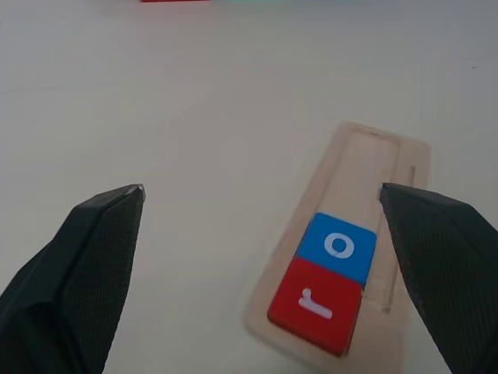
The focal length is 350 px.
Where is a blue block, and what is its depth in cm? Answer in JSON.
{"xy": [337, 245], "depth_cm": 16.5}
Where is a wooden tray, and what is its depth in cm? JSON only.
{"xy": [364, 157], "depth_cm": 23.0}
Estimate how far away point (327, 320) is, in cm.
13.8
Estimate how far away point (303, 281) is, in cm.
15.0
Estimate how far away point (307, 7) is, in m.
0.484
